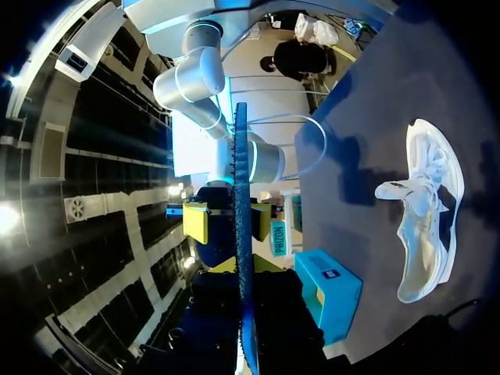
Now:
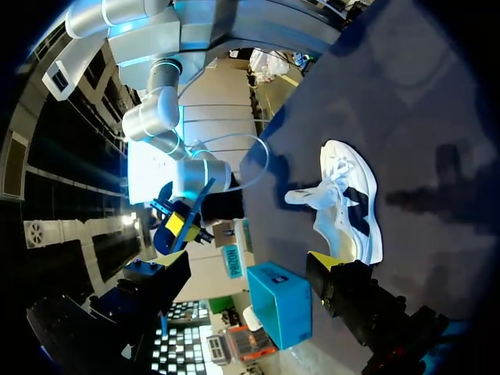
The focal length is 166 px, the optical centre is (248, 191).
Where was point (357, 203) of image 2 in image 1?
[447, 209]
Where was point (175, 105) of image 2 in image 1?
[220, 67]
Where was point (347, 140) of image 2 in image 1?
[435, 122]
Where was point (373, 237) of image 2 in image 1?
[450, 254]
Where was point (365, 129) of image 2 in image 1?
[454, 113]
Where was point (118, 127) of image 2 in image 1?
hidden
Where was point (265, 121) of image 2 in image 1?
[318, 93]
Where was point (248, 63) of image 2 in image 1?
[293, 34]
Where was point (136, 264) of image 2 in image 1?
on the gripper
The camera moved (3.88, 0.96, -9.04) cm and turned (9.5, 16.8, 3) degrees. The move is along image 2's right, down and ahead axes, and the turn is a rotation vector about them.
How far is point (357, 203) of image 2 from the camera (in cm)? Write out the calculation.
Match in image 1: (447, 209)
Lens distortion: too large to triangulate
Estimated depth ≈ 25.1 cm
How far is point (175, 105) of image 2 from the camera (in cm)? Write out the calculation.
Match in image 1: (220, 67)
Lens distortion: too large to triangulate
Estimated depth ≈ 42.4 cm
